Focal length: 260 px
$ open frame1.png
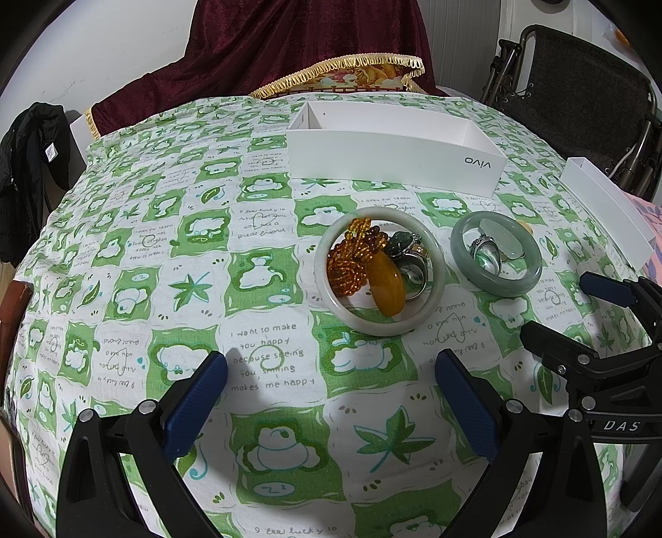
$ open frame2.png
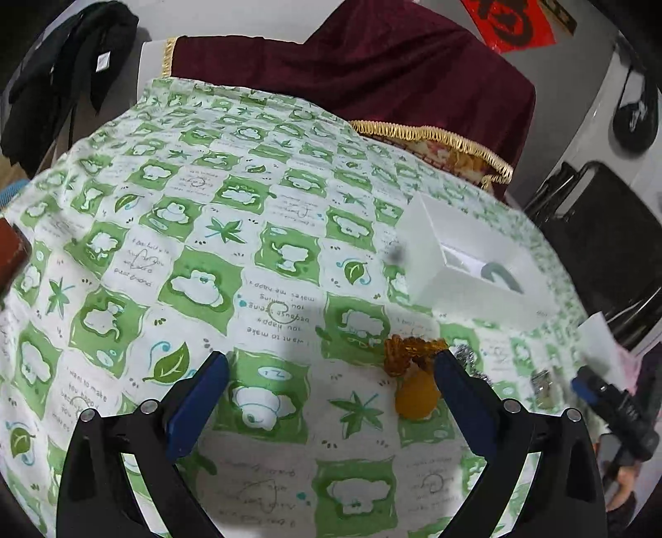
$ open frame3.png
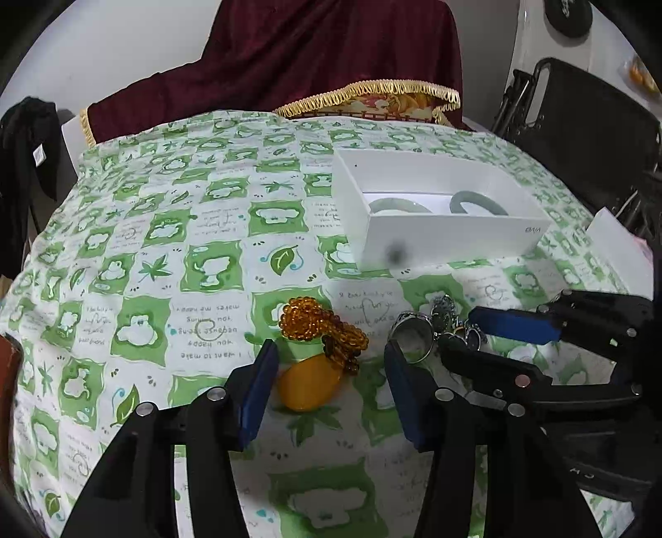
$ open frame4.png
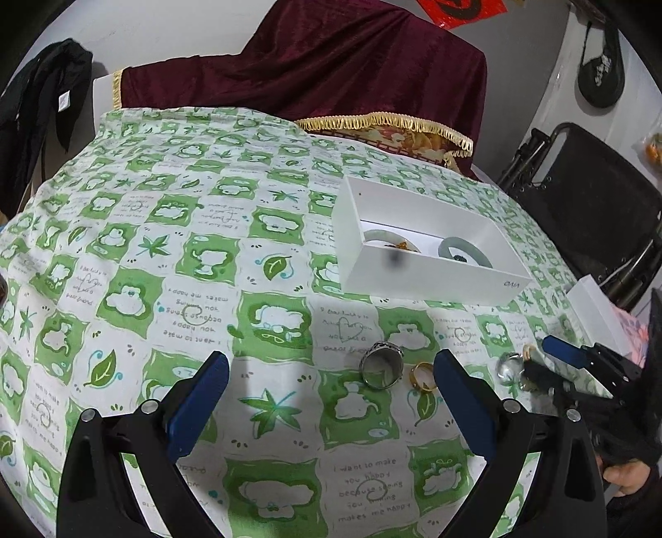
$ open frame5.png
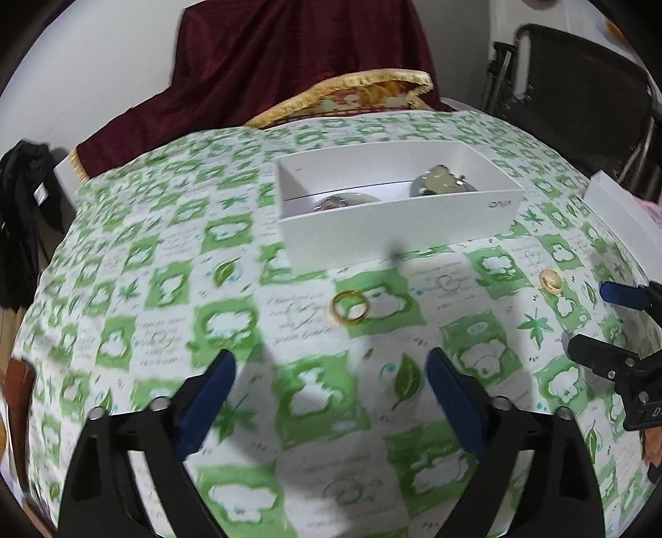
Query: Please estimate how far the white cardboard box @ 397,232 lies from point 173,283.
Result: 16.3 centimetres
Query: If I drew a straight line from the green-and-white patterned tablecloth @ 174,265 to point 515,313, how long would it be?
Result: 25.0 centimetres
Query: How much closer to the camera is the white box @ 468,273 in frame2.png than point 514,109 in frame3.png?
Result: 36.3 centimetres
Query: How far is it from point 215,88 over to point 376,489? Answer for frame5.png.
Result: 49.7 centimetres
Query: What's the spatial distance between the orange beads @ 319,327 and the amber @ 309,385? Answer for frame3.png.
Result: 2.8 centimetres
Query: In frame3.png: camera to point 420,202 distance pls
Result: 22.4 centimetres
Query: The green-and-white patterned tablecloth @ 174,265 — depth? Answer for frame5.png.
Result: 17.5 centimetres
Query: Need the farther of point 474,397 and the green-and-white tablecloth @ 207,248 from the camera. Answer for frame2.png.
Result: the green-and-white tablecloth @ 207,248
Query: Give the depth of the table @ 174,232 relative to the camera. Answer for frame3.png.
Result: 17.3 centimetres
